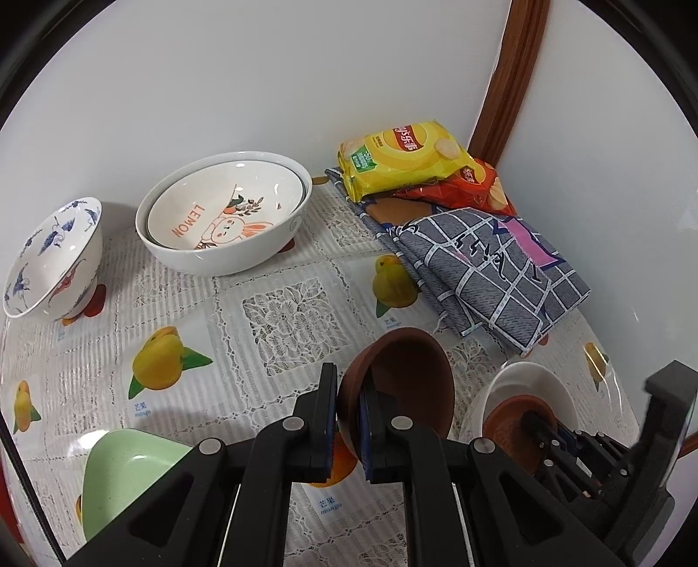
Question: Determine whether the red chip bag at pixel (471, 188) or point (208, 110) is closer to the camera.
Answer: Point (208, 110).

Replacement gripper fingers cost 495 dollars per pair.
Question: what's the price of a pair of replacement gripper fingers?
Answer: A pair costs 495 dollars.

Question: Is the fruit-print tablecloth at pixel (279, 314) more than 60 cm from where the picture was taken? Yes or no?
Answer: No.

Question: Find the depth of the dark brown bowl at pixel (406, 380).
Answer: ~13.9 cm.

Question: Quick one: depth of point (494, 179)?
Answer: ~34.0 cm.

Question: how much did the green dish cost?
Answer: can't tell from a photo

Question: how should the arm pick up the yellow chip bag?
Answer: gently, without crushing it

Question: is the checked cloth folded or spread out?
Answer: folded

